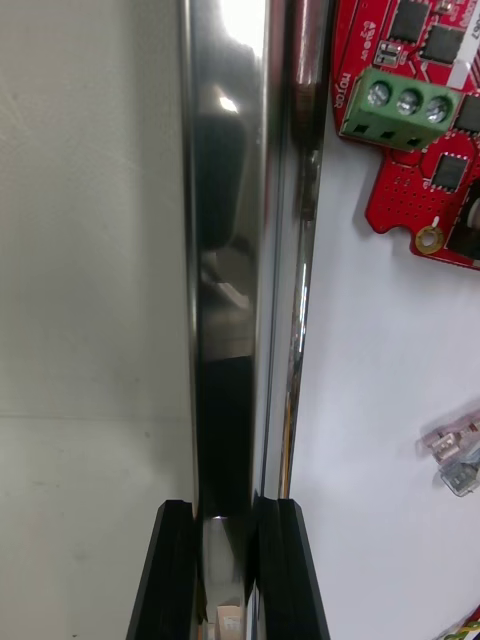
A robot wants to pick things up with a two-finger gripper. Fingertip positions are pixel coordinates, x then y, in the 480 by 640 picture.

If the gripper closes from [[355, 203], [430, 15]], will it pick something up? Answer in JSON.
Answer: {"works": true}

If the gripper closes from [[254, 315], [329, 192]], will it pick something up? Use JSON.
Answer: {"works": false, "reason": "misses"}

